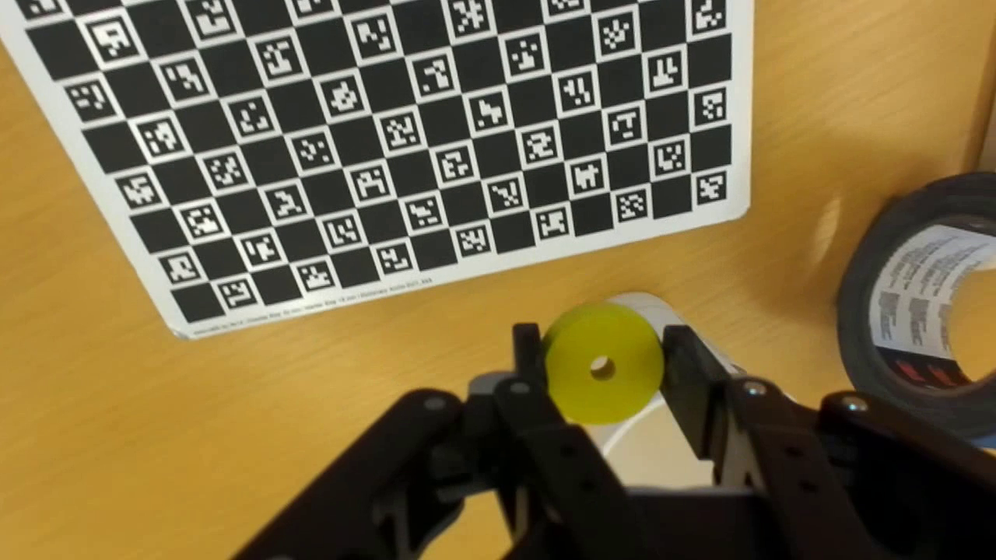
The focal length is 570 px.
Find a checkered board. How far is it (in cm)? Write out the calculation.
Pixel: (340, 152)
Opposite edges: (77, 168), (748, 168)
Size in the image = 748 - 77 = 671 px
True size ≈ 30.6 cm
Depth = focal length × true size / size in the image = 570 × 30.6 / 671 = 26.0 cm
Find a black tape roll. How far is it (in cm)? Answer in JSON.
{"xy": [921, 382], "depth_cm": 27.2}
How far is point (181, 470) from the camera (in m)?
0.335
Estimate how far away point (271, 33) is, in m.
0.231
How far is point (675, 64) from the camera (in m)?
0.252
